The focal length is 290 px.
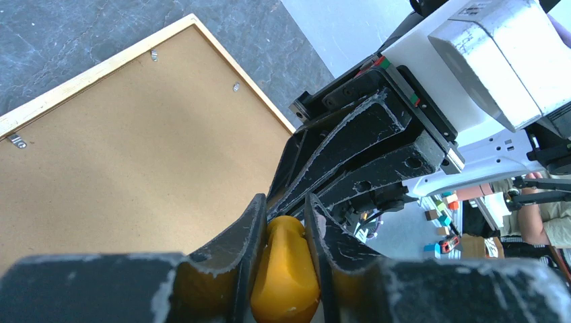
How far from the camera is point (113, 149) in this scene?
342 mm

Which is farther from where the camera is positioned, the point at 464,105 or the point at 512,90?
the point at 464,105

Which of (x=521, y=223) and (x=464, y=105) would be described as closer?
(x=464, y=105)

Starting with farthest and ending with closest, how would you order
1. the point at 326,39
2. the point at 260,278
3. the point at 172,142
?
the point at 326,39
the point at 172,142
the point at 260,278

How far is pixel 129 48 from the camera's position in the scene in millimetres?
386

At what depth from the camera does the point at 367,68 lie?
149 millimetres

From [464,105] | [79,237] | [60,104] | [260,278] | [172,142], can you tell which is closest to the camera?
[260,278]

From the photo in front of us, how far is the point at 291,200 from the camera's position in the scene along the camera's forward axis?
0.181 meters

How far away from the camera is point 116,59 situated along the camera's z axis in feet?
1.214

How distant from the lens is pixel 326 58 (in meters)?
0.782

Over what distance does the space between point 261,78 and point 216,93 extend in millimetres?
126

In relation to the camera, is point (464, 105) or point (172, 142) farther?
point (172, 142)

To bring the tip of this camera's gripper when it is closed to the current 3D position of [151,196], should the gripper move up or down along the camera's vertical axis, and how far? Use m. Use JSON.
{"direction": "down", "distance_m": 0.024}

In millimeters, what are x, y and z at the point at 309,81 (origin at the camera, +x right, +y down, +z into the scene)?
(46, -194, 693)

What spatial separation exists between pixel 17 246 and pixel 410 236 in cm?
79.7

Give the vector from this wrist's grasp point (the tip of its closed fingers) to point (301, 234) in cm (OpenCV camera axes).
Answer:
(0.7, 1.1, -2.9)

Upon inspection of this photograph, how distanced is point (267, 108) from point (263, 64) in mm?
109

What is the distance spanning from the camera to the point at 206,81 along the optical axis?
1.556 feet

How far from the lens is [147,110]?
1.271 feet

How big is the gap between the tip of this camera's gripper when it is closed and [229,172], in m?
0.316

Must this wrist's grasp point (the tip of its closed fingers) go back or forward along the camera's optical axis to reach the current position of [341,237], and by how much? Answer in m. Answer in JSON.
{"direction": "back", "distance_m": 0.061}

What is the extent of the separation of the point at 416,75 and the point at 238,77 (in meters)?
0.426

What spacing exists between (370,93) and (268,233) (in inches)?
3.35

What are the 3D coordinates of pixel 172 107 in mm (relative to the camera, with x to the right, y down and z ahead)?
(-168, -79, 415)

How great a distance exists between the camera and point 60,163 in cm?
30.3

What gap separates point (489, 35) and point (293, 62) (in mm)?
610

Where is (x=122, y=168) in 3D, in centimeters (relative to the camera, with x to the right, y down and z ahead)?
(-19.9, 0.7, 34.3)
